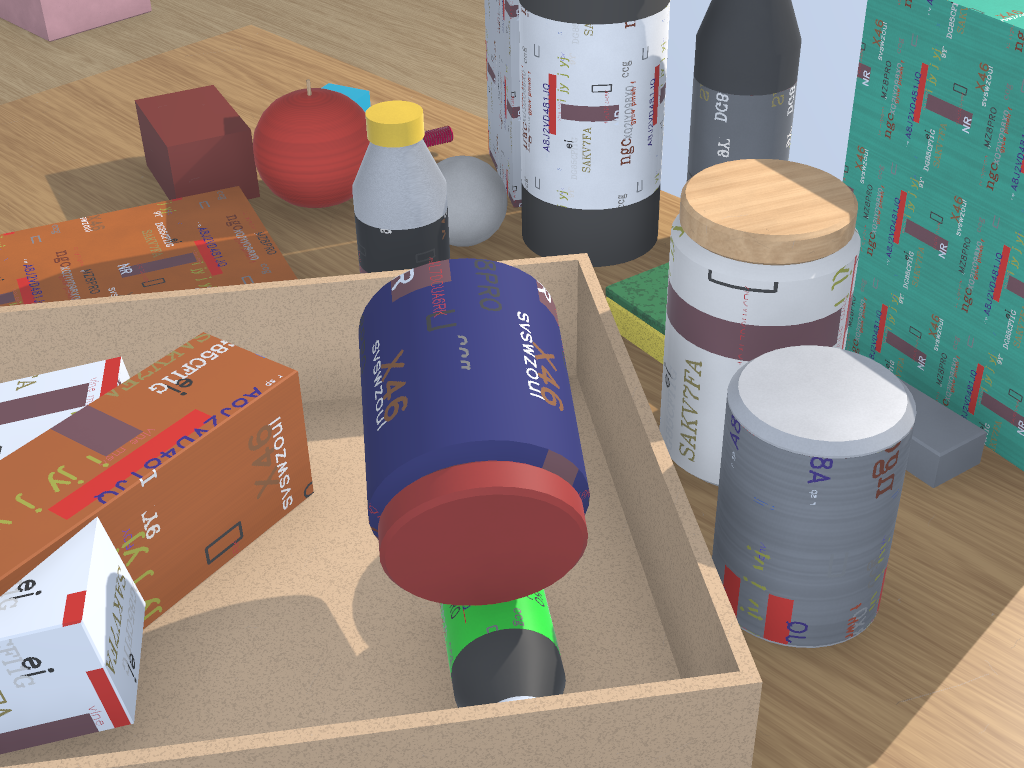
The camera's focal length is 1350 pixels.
Has the can near x=810, y=492 got more than 0.22 m of space between it and the camera? Return a boolean.
=> true
Measure how much further back the ball near x=473, y=199 is relative to the jar near x=749, y=288. I need it in m. Roughly is fine.
=> 0.24 m
In this picture, how far from the camera is the spot at pixel x=778, y=213, in m? Roughly is fine.
=> 0.59 m
Tell me the distance between the camera and the spot at pixel x=459, y=304. I need it in m. Roughly is fine.
=> 0.52 m
How far off is the spot at pixel x=61, y=517 from whoever took this picture, in m? Roughly is fine.
=> 0.53 m
Between the spot at pixel x=31, y=123 and the spot at pixel x=492, y=250, which is further from where the shot was taken?
=> the spot at pixel x=31, y=123
So how far away from us is the spot at pixel x=173, y=238 in this picture, in m? Roughly is fine.
=> 0.84 m
Quick one: depth of the spot at pixel x=765, y=45, in m? Roughly is fine.
=> 0.75 m
